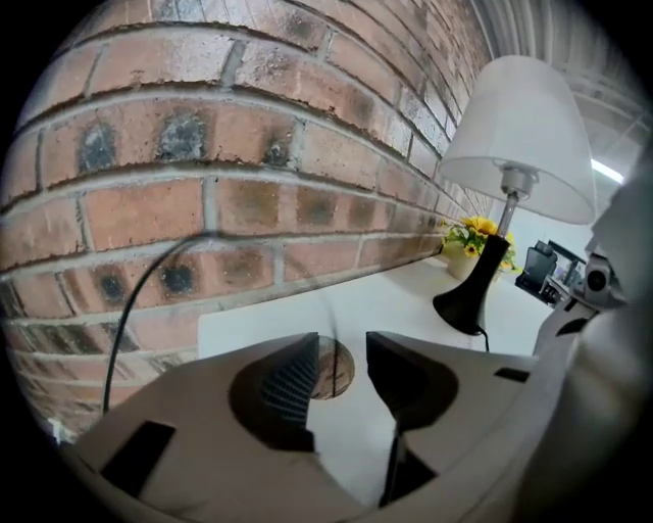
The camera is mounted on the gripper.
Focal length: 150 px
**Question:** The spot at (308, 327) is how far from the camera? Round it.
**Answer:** about 15 centimeters

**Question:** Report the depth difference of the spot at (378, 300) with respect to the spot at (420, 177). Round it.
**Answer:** about -4 centimeters

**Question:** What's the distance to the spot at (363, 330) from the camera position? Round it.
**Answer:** about 15 centimeters

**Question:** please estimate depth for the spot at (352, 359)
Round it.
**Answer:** about 12 centimeters

